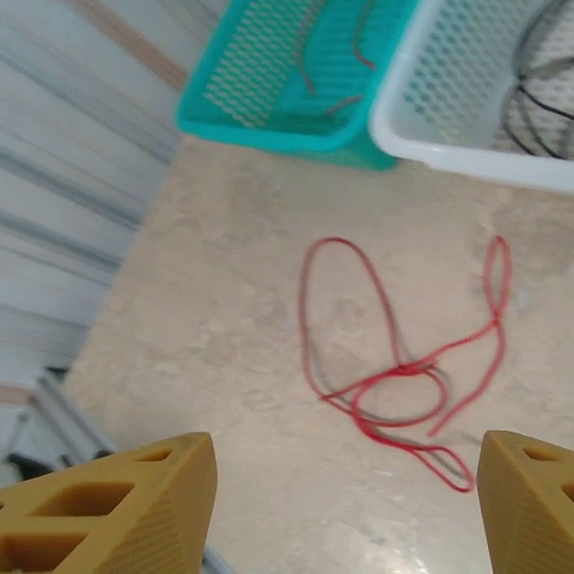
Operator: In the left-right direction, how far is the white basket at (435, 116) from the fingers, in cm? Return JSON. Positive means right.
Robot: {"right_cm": 6.7}
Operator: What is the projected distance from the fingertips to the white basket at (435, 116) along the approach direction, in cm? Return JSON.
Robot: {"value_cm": 32.1}
